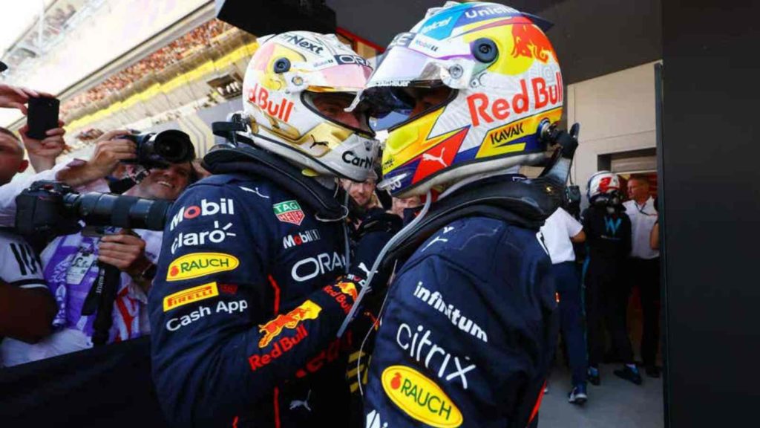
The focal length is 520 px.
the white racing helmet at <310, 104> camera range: 109 centimetres
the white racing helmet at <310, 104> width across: 29 centimetres
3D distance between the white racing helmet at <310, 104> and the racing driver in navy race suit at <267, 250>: 33 centimetres
